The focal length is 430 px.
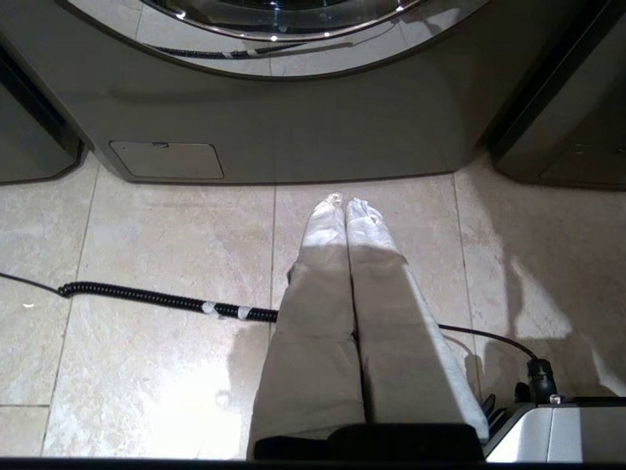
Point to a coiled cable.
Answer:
(160, 298)

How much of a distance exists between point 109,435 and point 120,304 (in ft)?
0.65

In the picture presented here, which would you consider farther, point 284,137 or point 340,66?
point 284,137

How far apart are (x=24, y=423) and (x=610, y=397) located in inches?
30.65

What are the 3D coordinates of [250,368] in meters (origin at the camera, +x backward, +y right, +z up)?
(-0.666, -0.098, -0.208)

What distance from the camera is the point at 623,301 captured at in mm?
718

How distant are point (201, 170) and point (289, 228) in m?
0.18

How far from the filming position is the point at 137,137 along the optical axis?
2.028ft

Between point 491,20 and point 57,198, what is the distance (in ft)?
2.39

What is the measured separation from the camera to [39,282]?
0.70m

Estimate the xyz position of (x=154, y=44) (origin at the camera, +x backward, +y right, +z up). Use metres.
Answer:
(-0.443, -0.165, 0.199)

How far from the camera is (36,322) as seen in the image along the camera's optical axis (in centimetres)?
68.2

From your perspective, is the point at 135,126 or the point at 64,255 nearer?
the point at 135,126

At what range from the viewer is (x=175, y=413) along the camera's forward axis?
63.8 cm

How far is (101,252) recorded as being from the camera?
0.72 metres

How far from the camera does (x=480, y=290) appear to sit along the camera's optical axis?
28.35 inches

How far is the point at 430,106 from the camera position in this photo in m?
0.58

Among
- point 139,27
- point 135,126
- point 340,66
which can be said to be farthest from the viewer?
point 135,126
